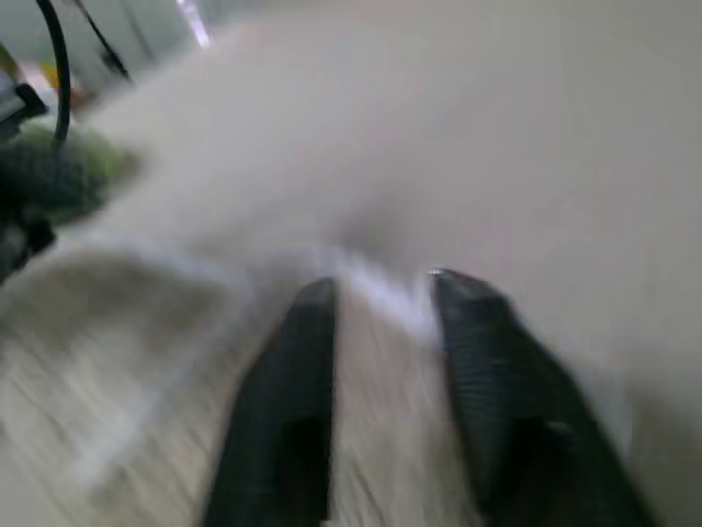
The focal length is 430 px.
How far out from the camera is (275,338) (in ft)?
0.245

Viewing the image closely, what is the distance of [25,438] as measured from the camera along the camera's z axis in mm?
196

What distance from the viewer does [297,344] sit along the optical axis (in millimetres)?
72

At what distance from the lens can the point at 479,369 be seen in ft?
0.225

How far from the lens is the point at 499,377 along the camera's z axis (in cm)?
6.4

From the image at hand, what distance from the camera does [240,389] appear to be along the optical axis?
0.221 ft

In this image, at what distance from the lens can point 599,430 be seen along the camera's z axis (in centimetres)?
5.9

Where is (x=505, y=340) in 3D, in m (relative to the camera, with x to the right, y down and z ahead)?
(0.026, 0.013, 0.070)

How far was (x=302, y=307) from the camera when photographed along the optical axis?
3.21 inches

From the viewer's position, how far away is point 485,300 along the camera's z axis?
79 millimetres

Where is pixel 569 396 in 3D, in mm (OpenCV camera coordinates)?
(33, 19, 62)

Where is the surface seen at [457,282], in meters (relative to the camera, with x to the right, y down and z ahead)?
(0.024, 0.004, 0.091)
